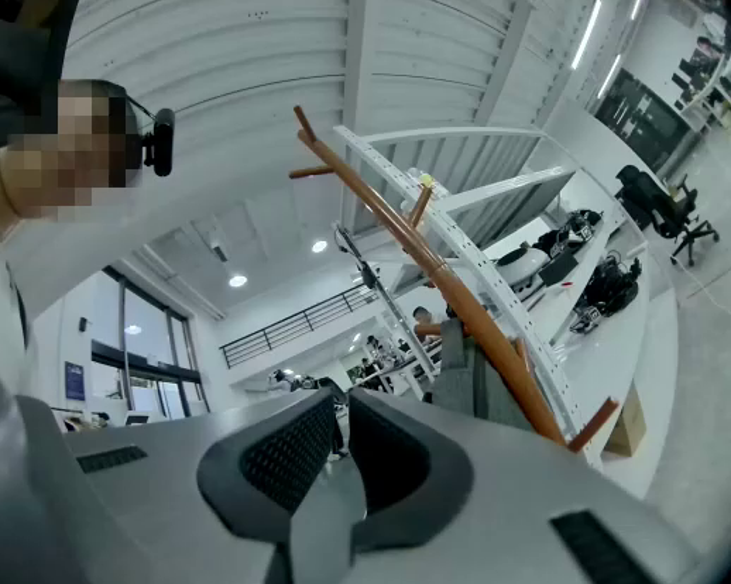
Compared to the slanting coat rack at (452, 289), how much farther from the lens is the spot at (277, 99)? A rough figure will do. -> Approximately 80 cm
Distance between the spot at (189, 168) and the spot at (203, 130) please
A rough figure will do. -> Approximately 30 cm
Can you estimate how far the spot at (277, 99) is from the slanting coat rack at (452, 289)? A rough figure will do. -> Approximately 170 cm
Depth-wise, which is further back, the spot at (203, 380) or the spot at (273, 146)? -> The spot at (203, 380)
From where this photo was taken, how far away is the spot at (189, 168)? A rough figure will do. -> Approximately 108 cm
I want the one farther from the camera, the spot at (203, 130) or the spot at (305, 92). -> The spot at (305, 92)
